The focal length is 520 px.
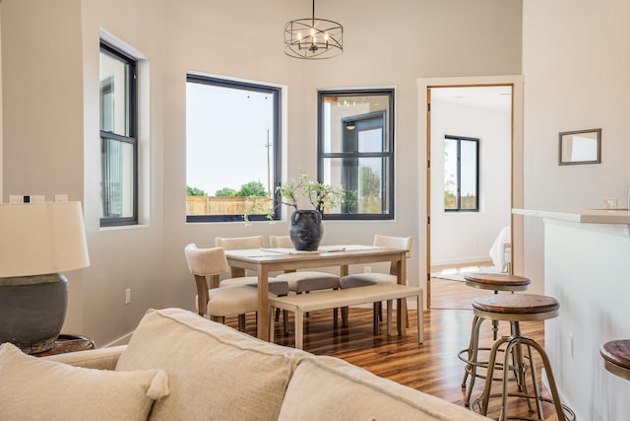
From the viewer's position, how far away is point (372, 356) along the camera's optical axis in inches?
156

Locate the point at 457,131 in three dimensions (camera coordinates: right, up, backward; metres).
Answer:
(2.61, 1.45, -9.61)

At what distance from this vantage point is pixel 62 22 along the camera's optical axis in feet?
10.8

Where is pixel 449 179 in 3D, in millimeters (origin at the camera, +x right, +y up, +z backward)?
(2506, 569, -9750)

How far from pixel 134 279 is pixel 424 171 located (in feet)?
10.4

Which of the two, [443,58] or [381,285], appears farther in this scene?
[443,58]

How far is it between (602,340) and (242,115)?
4300mm

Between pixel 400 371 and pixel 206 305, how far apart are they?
4.73ft

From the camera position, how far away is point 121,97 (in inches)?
172

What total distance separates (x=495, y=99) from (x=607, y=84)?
16.7 feet

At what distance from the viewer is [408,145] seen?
5727 millimetres

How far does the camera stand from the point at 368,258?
14.6 ft

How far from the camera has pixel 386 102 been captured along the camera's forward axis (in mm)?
5902

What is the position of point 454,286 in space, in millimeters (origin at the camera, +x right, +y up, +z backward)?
(1915, -1042, -7188)

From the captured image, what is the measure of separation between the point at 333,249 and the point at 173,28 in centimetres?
256

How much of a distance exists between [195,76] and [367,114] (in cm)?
196

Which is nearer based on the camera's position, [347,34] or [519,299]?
[519,299]

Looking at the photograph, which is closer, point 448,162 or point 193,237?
point 193,237

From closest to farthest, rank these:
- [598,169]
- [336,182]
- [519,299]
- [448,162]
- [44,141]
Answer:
[519,299] < [44,141] < [598,169] < [336,182] < [448,162]

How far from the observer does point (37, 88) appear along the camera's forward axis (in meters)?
3.21

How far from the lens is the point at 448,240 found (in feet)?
30.9

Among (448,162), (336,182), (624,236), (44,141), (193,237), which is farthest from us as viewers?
(448,162)

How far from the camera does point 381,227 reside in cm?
580
